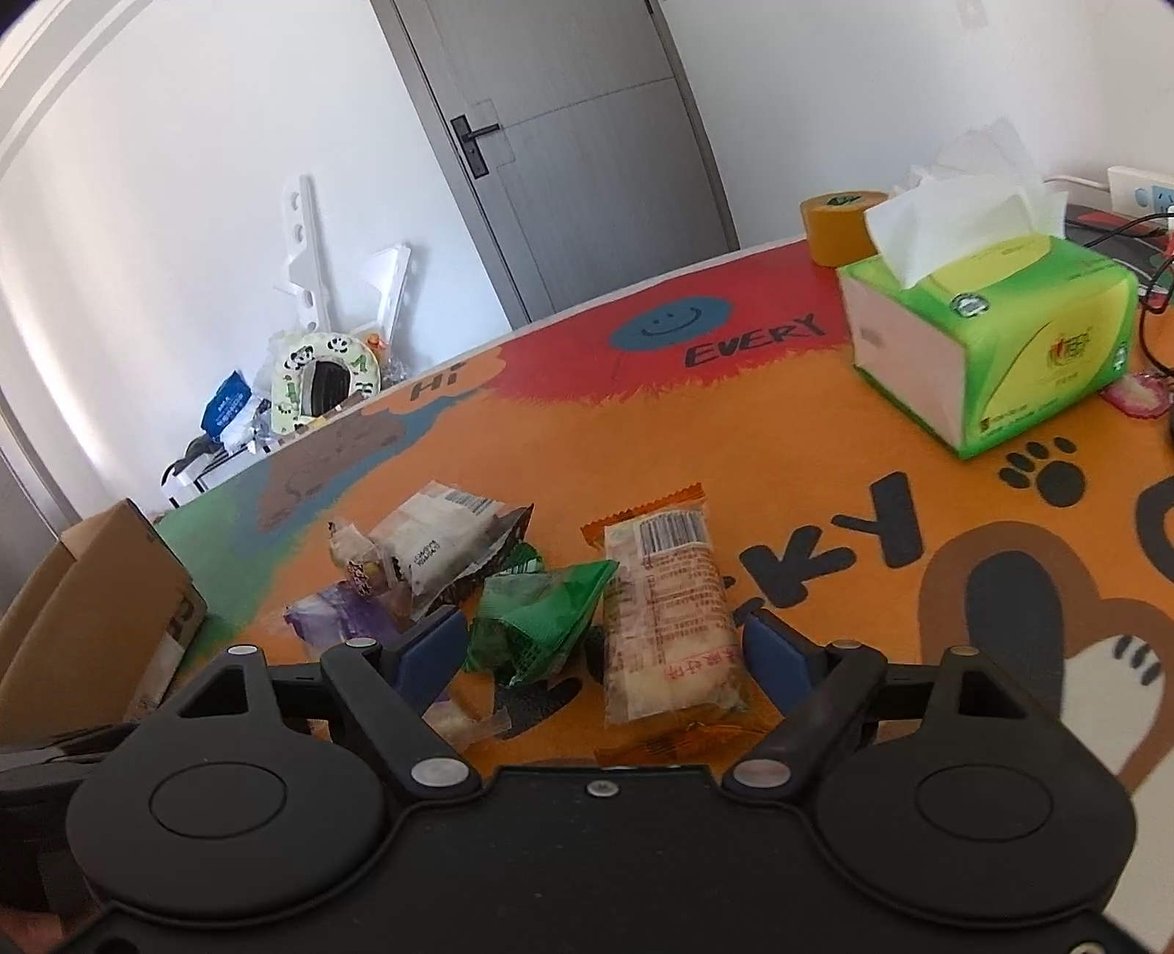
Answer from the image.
I'm about to grab the orange-edged cracker packet seen at column 672, row 610. How wide is it? Give it in centimetres.
Answer:
3.8
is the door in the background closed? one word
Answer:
Yes
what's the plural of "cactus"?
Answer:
Cacti or cactuses
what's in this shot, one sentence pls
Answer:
A black gripper faces a brightly painted tabletop with several wrapped packets, a green pack of tissues, a roll of tape and a cardboard box, with a grey door behind.
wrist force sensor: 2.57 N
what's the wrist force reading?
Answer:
The wrist force sensor reads 2.57 N.
